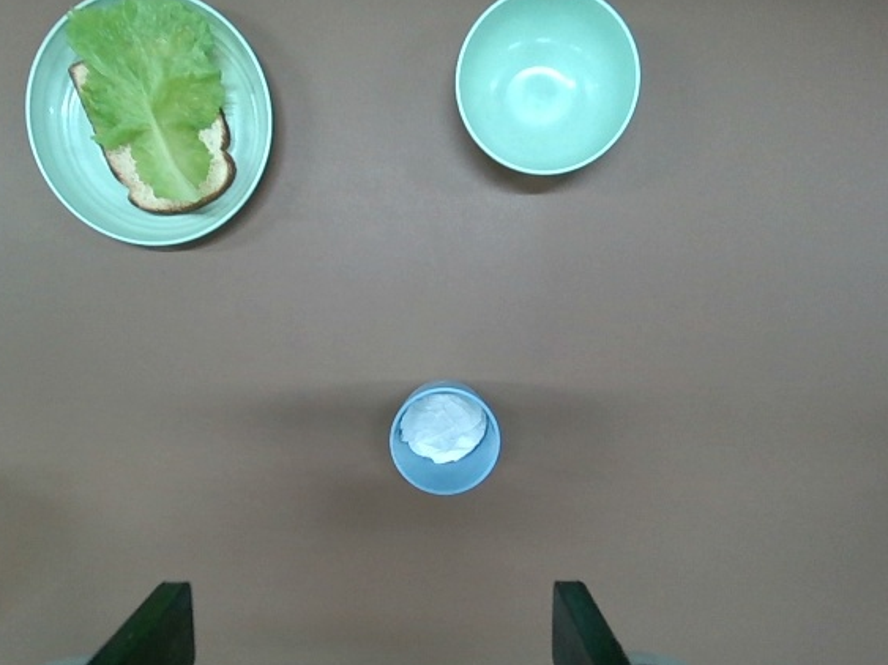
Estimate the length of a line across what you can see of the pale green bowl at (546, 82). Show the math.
True size ≈ 13.5 cm
Edge pixels: (456, 79), (639, 79)
Size in the image = 639 - 456 = 183 px
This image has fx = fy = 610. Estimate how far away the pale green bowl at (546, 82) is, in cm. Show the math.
Depth = focal length · true size / size in the image = 610 · 13.5 / 183 = 45.0 cm
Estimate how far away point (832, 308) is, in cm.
52.1
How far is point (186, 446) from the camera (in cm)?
55.6
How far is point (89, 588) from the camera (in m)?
0.581
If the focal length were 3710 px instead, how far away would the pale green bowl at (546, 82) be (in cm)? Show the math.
Depth = focal length · true size / size in the image = 3710 · 13.5 / 183 = 273.7 cm
